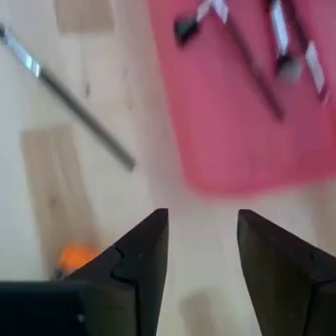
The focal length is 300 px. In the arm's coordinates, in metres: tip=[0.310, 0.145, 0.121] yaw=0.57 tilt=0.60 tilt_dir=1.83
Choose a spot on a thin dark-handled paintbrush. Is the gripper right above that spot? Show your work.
Thin dark-handled paintbrush: at (63, 93)
Spot straight below the gripper: (154, 227)
Error right in the image ≈ -0.075 m
Error up in the image ≈ 0.102 m
Image right, in the arm's axes = (cos(yaw), sin(yaw)) = (cos(0.57), sin(0.57)) = (0.842, 0.540)
Image up, in the arm's axes = (-sin(yaw), cos(yaw)) = (-0.540, 0.842)
Move = error right · image right + error up · image up = -0.075 · (0.842, 0.540) + 0.102 · (-0.540, 0.842) = (-0.118, 0.045) m
Target = tip + move = (0.310, 0.145) + (-0.118, 0.045) = (0.192, 0.190) m
Length of the move = √((-0.118)² + 0.045²) = 0.126 m
Lined up (within 0.02 m)? 0.126 ≥ 0.02, so no
